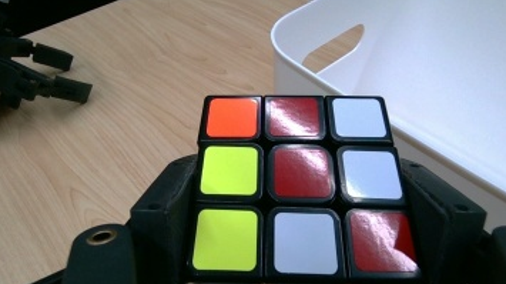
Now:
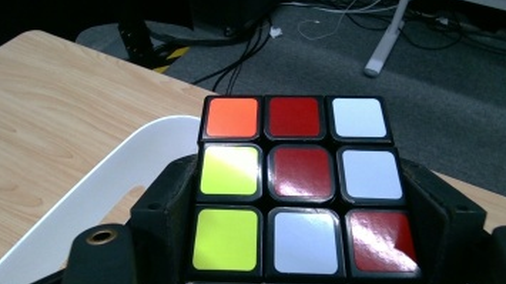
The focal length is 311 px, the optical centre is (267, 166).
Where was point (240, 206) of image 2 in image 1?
moved
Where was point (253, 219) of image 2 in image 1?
moved
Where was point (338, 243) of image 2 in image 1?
moved
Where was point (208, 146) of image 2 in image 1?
moved
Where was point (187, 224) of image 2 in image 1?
on the gripper
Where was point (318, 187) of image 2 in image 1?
moved
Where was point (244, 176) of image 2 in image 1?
moved
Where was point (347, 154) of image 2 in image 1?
moved
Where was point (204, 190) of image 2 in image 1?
moved
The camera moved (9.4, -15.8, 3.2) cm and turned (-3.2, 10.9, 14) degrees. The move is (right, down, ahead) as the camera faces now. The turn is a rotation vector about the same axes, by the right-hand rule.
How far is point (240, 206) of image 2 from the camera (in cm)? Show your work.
In image 1: it moved, so can't triangulate
Depth by eye ≈ 8.6 cm
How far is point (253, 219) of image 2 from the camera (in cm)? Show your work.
In image 1: it moved, so can't triangulate
Depth by eye ≈ 8.3 cm
